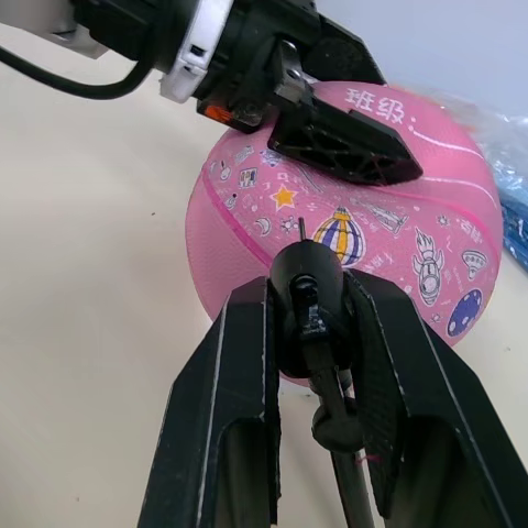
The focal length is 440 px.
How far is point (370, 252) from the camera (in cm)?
16.8
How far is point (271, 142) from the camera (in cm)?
18.5
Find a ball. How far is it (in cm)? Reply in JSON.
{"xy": [426, 233], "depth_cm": 18.0}
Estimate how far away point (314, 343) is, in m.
0.080
